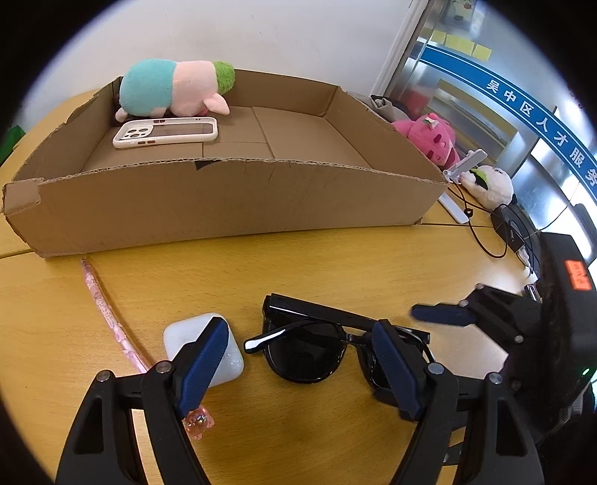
Let me know the depth of the pink plush at pixel <429, 140>. Measure in mm.
Answer: Roughly 443 mm
Along the viewing direction, how far away is the pink pen at pixel <108, 317>? Measure in mm.
Answer: Roughly 107 mm
Please tell me the depth of the plush pig at pixel <175, 90> as seen from the camera. Measure in mm.
Answer: Roughly 223 mm
What's the camera depth reading for point <111, 253>? Measure in mm.
Answer: Roughly 140 mm
which one is more distant point <240, 232> or the white earbud case at pixel <183, 334>
Answer: Point <240, 232>
